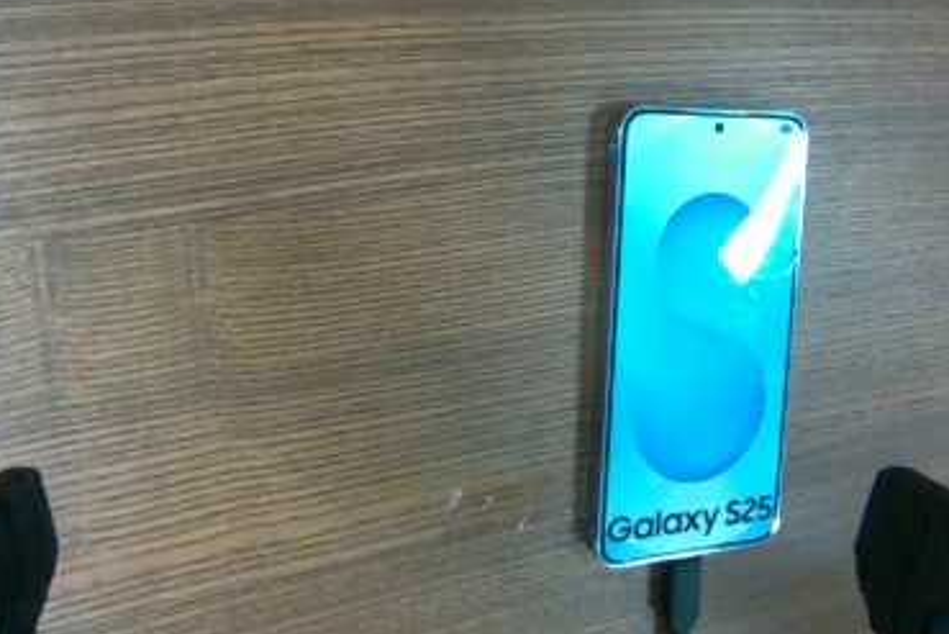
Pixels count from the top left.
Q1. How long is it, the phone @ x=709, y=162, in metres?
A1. 0.144 m

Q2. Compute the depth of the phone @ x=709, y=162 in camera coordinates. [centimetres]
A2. 25.9 cm

